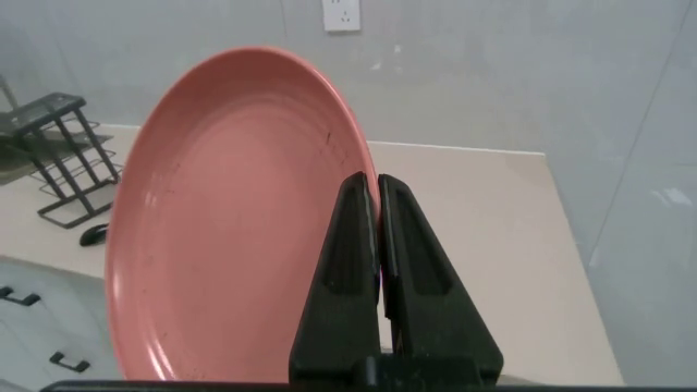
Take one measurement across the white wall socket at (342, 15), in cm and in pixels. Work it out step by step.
True size ≈ 8.2 cm
Opposite edges: (323, 15), (359, 15)
Size in pixels = 359 - 323 = 36 px
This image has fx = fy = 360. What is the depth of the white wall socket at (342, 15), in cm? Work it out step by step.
Depth = focal length · true size / size in pixels = 360 · 8.2 / 36 = 82.0 cm
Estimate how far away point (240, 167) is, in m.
0.174
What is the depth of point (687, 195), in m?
0.774
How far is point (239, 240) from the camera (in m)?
0.171
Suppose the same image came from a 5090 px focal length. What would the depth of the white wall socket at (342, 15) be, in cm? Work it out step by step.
Depth = focal length · true size / size in pixels = 5090 · 8.2 / 36 = 1159.4 cm
